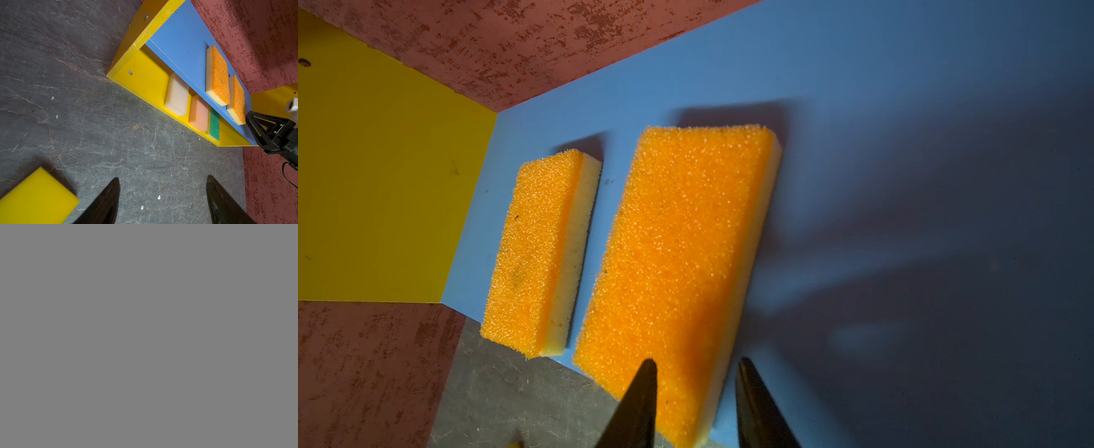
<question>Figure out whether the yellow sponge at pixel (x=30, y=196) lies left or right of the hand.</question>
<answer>left</answer>
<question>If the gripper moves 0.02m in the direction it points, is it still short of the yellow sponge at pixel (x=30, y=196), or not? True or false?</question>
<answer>True.</answer>
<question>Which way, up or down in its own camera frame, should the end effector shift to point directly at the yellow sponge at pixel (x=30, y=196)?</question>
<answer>down</answer>
